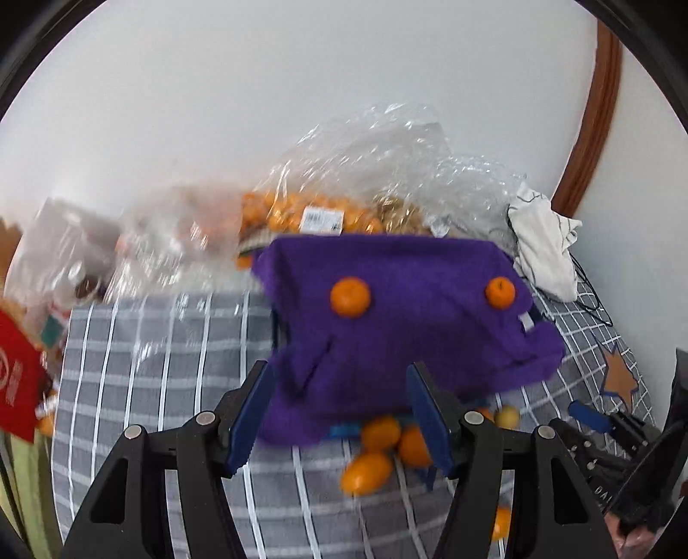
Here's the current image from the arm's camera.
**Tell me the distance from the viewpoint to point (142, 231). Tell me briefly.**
That's 24.8 cm.

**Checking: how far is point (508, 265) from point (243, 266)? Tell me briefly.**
Looks like 37.2 cm.

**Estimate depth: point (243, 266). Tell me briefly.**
Maybe 31.5 cm.

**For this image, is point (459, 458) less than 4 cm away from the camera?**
nope

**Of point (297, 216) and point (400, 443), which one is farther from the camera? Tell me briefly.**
Point (297, 216).

